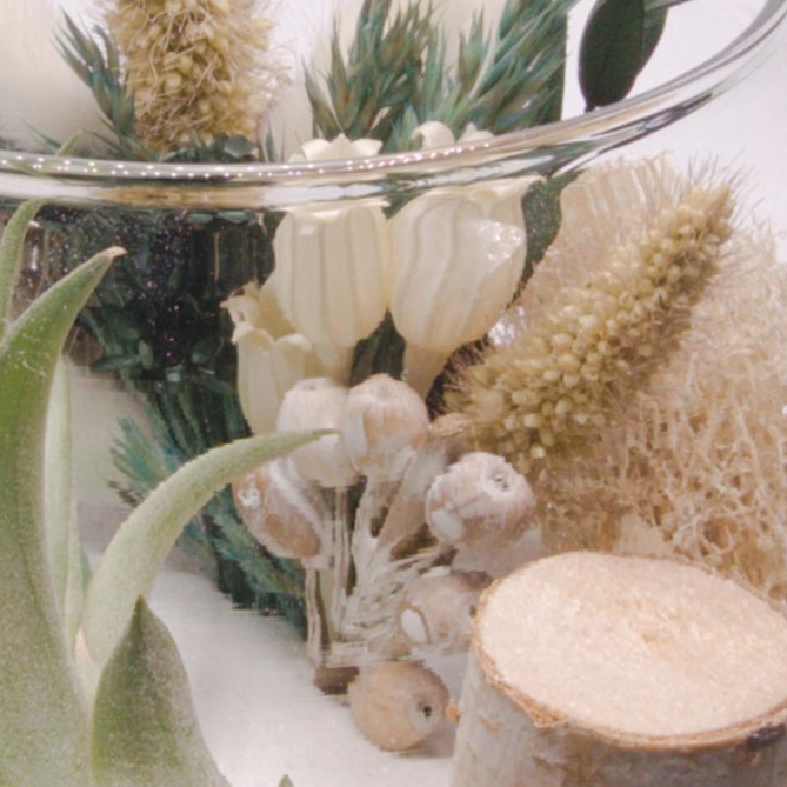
So how long's the white dried pod near [454, 269] in centimeters? Tell me briefly. Answer: The physical length of the white dried pod near [454, 269] comes to roughly 2 centimetres.
